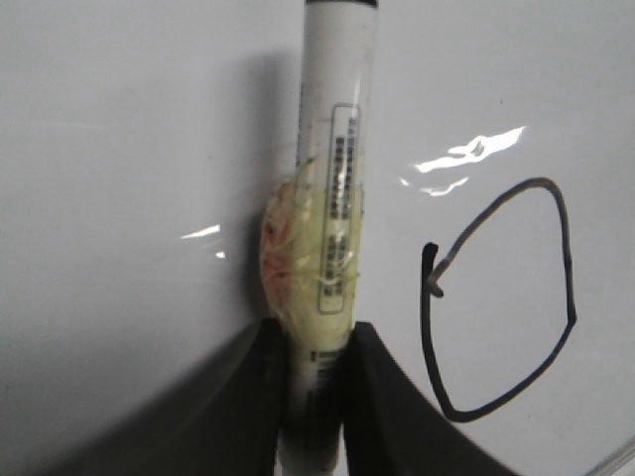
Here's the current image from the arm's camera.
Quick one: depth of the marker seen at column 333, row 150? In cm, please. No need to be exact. Approximately 9 cm.
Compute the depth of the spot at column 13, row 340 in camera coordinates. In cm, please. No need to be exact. I'd estimate 11 cm.
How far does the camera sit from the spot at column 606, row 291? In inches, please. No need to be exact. Estimated at 8 in.
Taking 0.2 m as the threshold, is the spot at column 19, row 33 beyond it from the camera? No.
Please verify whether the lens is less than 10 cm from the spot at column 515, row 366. No.
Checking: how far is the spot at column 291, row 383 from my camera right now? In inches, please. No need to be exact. Roughly 4 in from the viewpoint.
